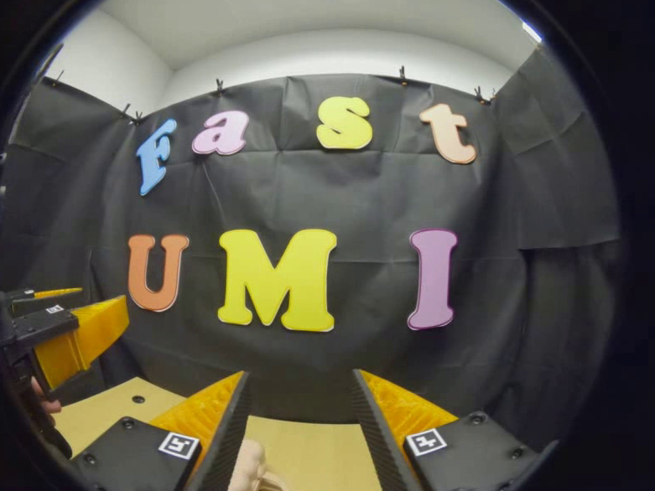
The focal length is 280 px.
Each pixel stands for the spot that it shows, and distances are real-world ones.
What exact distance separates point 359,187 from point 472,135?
506mm

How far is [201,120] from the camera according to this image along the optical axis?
2.867ft

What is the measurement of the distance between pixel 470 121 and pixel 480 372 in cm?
99.4

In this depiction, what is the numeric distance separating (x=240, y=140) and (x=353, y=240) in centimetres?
54.9

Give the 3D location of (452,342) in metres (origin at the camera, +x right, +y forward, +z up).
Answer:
(0.391, 0.730, -0.317)

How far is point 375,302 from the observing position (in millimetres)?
756

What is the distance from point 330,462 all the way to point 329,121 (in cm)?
117.9

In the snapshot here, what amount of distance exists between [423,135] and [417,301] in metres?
0.610

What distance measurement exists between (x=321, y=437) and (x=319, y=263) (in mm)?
613

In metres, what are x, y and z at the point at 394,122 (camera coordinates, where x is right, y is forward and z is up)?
(0.237, 0.841, 0.480)

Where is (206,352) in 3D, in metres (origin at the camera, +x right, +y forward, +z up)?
(-0.395, 0.782, -0.395)

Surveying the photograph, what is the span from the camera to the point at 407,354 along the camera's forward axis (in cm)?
73.0

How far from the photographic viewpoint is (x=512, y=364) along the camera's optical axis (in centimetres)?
71.7

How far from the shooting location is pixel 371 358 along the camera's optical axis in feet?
2.411

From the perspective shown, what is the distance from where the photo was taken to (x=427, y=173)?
2.643 ft

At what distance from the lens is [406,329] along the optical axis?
74.0cm

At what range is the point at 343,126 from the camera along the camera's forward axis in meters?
0.851

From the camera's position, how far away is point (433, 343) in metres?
0.731
